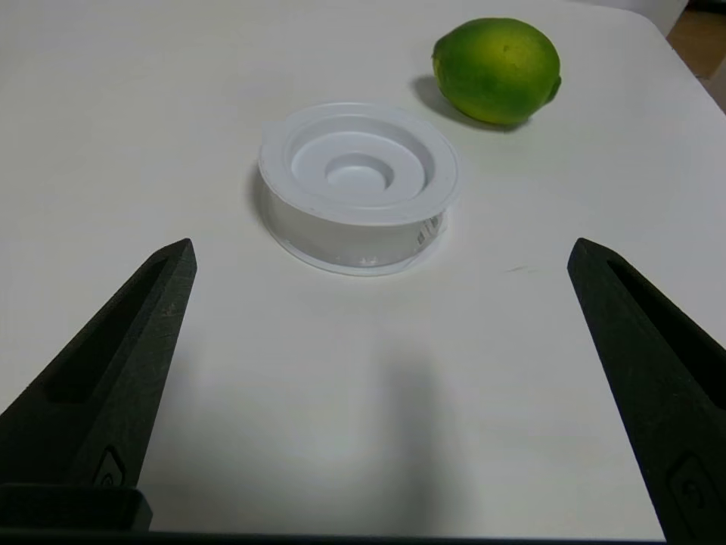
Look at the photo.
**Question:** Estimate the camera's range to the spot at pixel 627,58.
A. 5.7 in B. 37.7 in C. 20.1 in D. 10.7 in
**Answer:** C. 20.1 in

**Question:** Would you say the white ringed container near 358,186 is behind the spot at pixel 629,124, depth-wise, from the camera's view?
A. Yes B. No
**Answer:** B. No

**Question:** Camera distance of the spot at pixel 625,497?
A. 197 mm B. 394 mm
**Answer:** A. 197 mm

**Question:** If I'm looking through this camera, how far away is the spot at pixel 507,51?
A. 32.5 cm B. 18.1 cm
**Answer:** A. 32.5 cm

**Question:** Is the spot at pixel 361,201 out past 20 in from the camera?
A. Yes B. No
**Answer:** B. No

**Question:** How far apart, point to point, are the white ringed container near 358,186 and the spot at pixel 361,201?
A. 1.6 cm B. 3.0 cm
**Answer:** B. 3.0 cm

